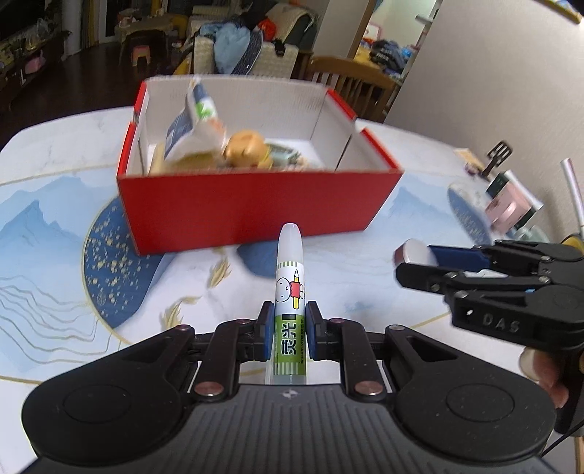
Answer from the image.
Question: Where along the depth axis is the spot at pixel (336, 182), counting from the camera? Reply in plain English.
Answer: 10 inches, roughly.

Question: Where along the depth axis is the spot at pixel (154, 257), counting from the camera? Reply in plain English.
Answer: 10 inches, roughly.

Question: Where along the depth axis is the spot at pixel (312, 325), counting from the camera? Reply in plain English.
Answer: 4 inches, roughly.

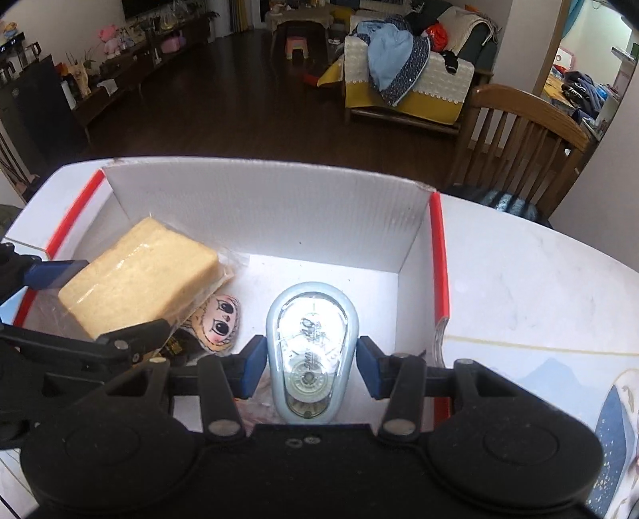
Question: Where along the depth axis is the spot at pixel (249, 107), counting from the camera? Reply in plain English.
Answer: 71 inches, roughly.

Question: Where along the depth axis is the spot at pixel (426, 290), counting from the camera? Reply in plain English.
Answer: 7 inches, roughly.

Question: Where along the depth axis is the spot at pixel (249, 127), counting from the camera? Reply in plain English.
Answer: 65 inches, roughly.

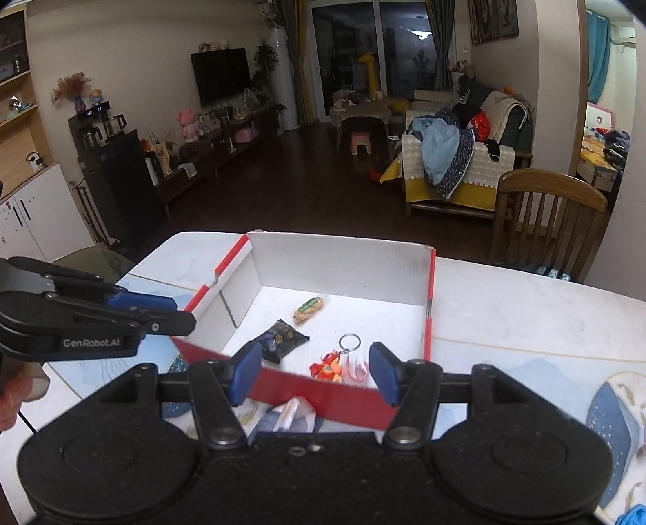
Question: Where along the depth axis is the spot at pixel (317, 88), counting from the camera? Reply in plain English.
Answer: 169 inches, roughly.

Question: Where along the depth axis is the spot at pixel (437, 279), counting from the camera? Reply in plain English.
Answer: 19 inches, roughly.

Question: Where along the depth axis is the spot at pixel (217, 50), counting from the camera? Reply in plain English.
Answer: 115 inches, roughly.

